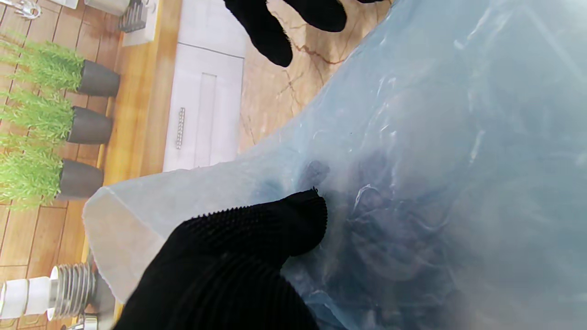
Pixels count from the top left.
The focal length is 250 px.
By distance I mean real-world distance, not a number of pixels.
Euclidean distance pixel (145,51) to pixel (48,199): 28.5 cm.
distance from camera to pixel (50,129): 34.3 cm.
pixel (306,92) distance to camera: 26.5 cm.
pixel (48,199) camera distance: 32.8 cm.
